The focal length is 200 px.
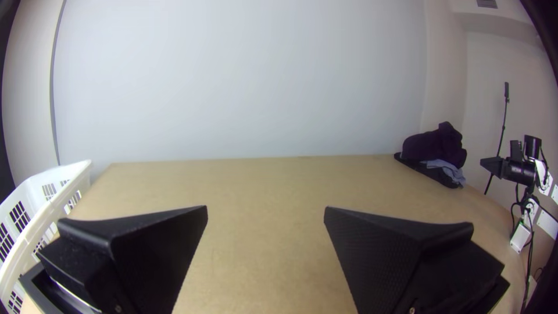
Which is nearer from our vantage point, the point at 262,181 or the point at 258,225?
the point at 258,225

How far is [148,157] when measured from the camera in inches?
23.92

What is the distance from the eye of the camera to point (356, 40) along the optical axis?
2.164 feet

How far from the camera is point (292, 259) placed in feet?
0.788

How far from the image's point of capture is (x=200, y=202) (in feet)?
1.140

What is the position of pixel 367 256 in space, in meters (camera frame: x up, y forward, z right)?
(-0.038, 0.065, 0.041)

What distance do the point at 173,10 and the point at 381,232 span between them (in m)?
0.736

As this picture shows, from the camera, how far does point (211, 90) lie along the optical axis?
0.598 m

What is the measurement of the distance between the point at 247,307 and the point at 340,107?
75.3 centimetres

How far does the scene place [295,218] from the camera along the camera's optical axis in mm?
326

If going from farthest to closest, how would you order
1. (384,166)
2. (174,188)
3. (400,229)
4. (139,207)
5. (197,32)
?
(384,166), (197,32), (174,188), (139,207), (400,229)

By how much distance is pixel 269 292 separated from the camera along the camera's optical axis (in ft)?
0.620

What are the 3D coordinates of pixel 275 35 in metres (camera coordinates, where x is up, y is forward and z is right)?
(0.426, 0.583, 0.035)

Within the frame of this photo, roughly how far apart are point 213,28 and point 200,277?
0.655 metres

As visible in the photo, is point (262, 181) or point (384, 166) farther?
point (384, 166)

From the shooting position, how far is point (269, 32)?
22.68 inches

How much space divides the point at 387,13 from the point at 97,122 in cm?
132.9

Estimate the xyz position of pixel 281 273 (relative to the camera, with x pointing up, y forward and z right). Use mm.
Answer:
(-137, 217, 20)

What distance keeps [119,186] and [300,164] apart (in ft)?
1.553

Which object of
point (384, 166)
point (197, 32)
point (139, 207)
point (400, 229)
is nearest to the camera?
point (400, 229)

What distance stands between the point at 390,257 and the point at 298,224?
0.885ft

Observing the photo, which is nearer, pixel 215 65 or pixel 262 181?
pixel 262 181

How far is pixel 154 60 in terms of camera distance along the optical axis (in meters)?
0.511
